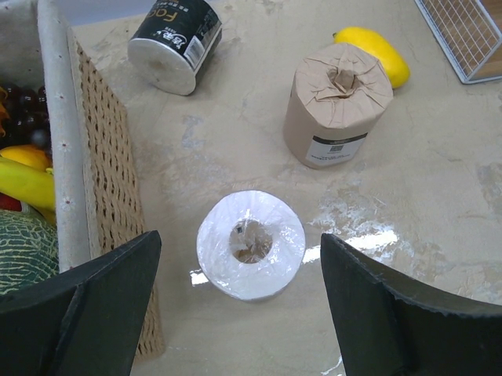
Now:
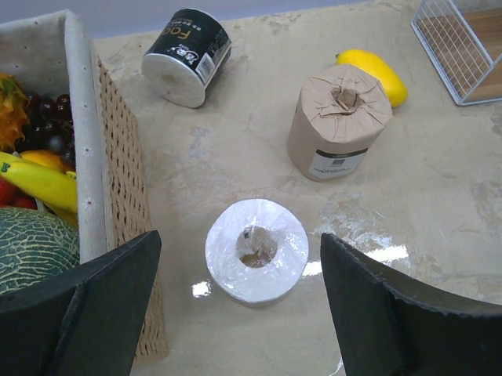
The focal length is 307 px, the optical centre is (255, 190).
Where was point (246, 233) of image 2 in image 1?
[239, 228]
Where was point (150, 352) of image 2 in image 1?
[144, 351]
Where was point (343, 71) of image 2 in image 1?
[340, 51]
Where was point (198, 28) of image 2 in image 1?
[185, 9]
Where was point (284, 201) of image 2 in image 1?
[281, 191]
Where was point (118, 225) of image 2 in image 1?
[104, 223]
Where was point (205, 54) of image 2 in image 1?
[194, 37]
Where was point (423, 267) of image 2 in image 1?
[427, 256]
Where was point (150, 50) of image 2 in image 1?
[136, 35]
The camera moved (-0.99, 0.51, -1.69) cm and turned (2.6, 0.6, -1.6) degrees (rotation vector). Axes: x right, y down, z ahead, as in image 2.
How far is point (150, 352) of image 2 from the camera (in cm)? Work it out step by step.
In image 1: (144, 351)
Lens distortion: small
With the camera's turn undone = (144, 351) rotated by (-2.6, -0.6, 1.6) degrees = (133, 367)
Shift in x = 133 - 150 = -17 px
Pixels from centre = 133 - 255 = -122 px
Depth = (focal length * move right - pixels from centre * move ahead) / shift = (307 * (-0.99) - (-122) * (-1.69)) / (-17) = (-303.93 - 206.18) / (-17) = -510.11 / (-17) = 30.0 cm
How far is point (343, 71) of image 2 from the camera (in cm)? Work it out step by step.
In image 1: (340, 51)
Lens distortion: small
With the camera's turn undone = (340, 51) rotated by (-2.6, -0.6, 1.6) degrees = (339, 70)
Shift in x = 339 - 343 = -4 px, too small to triangulate
Depth by eye ~ 36.2 cm
